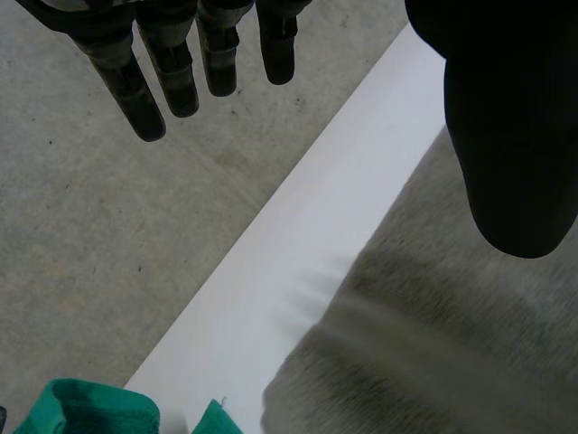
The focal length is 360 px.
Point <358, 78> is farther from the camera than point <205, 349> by 319 millimetres.
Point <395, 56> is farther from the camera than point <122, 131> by 120 millimetres.
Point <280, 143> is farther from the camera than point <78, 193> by 140 millimetres.
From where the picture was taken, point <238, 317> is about 417 millimetres away.
